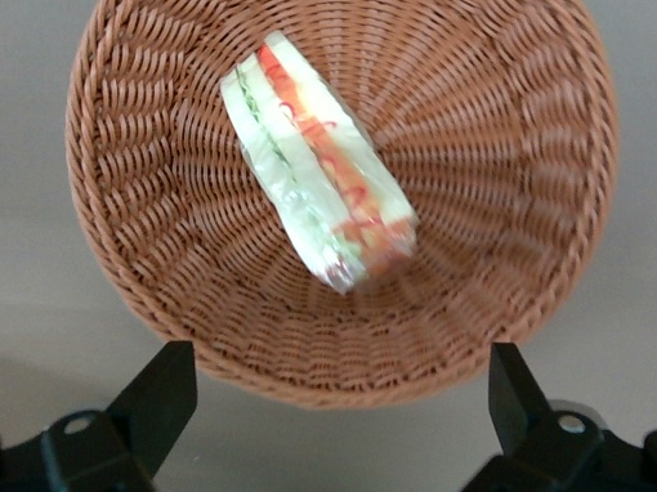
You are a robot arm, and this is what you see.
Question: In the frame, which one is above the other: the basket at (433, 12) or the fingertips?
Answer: the basket at (433, 12)

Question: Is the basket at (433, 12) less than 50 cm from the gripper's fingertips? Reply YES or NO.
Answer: YES

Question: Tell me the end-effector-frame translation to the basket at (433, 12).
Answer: right: 4.2 cm, up: 13.3 cm and forward: 15.1 cm

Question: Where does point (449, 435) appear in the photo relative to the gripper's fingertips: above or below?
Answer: below

